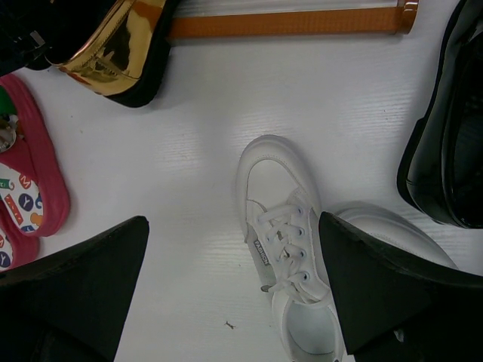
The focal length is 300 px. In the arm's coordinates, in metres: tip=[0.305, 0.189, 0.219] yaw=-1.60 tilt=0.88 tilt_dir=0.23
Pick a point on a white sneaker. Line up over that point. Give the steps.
White sneaker: pixel (277, 195)
Where the gripper would land: (282, 198)
Error right in the image ≈ -0.004 m
Error up in the image ≈ 0.002 m
Image right, in the arm's axes = (cos(yaw), sin(yaw)) = (cos(-1.60), sin(-1.60)) = (-0.029, -1.000)
Image up, in the arm's axes = (-sin(yaw), cos(yaw)) = (1.000, -0.029)
Move = error right × image right + error up × image up = -0.004 × (-0.029, -1.000) + 0.002 × (1.000, -0.029) = (0.002, 0.004) m
Target = tip + move = (0.305, 0.189) + (0.002, 0.004) = (0.307, 0.193) m
Length of the move = √(0.002² + 0.004²) = 0.004 m
Lined up before moving (within 0.02 m)? 0.004 < 0.02, so yes
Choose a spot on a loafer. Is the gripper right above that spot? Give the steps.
Loafer: pixel (440, 173)
Where the gripper would land: (282, 198)
Error right in the image ≈ 0.122 m
Error up in the image ≈ 0.022 m
Image right, in the arm's axes = (cos(yaw), sin(yaw)) = (cos(-1.60), sin(-1.60)) = (-0.029, -1.000)
Image up, in the arm's axes = (-sin(yaw), cos(yaw)) = (1.000, -0.029)
Move = error right × image right + error up × image up = 0.122 × (-0.029, -1.000) + 0.022 × (1.000, -0.029) = (0.018, -0.123) m
Target = tip + move = (0.305, 0.189) + (0.018, -0.123) = (0.323, 0.066) m
Length of the move = √(0.018² + (-0.123)²) = 0.124 m
Lined up (within 0.02 m)? 0.124 ≥ 0.02, so no
